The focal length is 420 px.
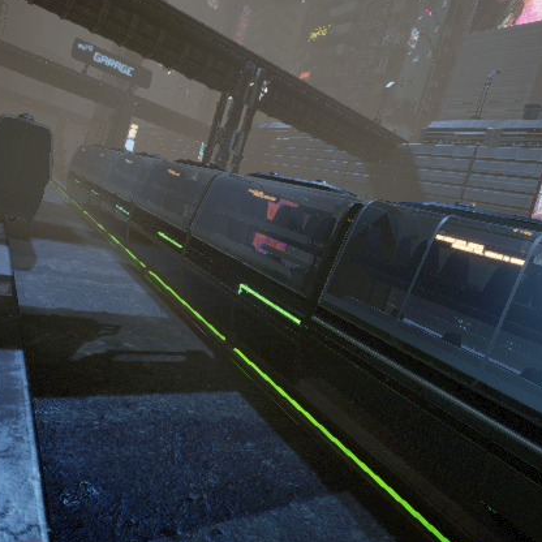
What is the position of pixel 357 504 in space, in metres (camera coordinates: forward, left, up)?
(8.46, -1.76, -4.61)

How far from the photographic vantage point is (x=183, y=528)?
693cm

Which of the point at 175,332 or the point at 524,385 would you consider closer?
the point at 524,385

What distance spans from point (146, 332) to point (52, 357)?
141 inches

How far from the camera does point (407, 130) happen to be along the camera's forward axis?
4669cm

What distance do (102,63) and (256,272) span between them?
42163mm

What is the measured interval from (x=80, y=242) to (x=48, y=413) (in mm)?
19032

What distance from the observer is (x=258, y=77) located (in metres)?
24.6

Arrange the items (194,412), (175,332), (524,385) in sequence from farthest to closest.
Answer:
(175,332), (194,412), (524,385)

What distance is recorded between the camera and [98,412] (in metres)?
9.44

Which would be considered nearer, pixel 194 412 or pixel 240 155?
pixel 194 412

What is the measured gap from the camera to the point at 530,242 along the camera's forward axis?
875 inches

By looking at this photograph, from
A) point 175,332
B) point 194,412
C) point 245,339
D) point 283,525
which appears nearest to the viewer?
point 283,525

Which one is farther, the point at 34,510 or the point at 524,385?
the point at 524,385

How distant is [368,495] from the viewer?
8.82 metres

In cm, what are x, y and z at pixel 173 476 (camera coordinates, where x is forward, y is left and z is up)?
(804, 170, -367)

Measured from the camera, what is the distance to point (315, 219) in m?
13.6

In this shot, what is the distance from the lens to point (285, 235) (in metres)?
11.8

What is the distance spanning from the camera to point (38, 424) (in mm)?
8591

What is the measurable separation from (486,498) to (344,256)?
5.82m

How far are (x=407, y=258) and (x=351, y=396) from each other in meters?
3.84

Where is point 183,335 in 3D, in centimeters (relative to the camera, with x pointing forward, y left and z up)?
(1528, 301, -221)

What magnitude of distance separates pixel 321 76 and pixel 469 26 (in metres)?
22.2
